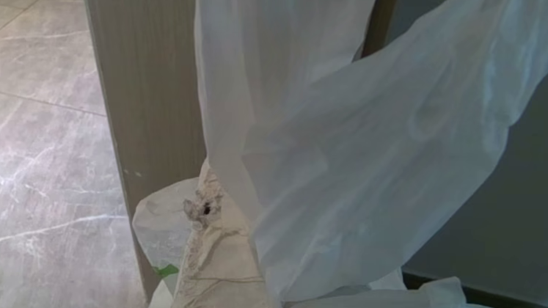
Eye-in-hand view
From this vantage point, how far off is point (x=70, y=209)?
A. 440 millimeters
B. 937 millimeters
B
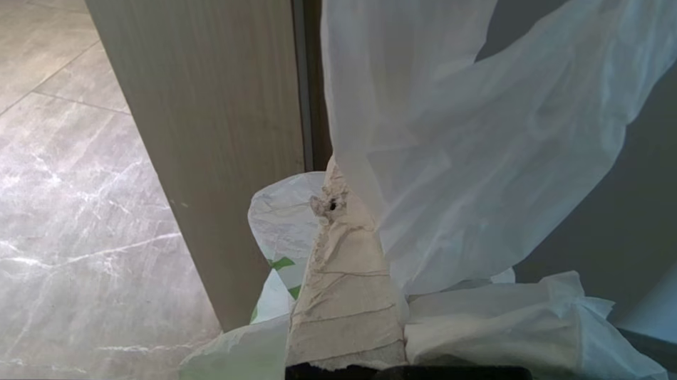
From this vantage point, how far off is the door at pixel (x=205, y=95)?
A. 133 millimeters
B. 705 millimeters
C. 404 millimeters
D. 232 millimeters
C
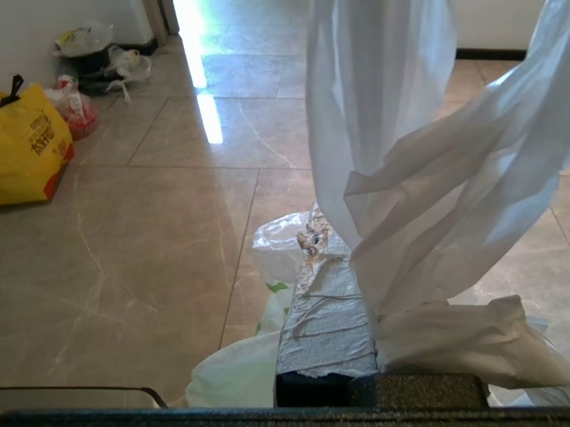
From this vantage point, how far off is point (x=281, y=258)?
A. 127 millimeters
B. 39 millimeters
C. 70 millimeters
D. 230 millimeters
D
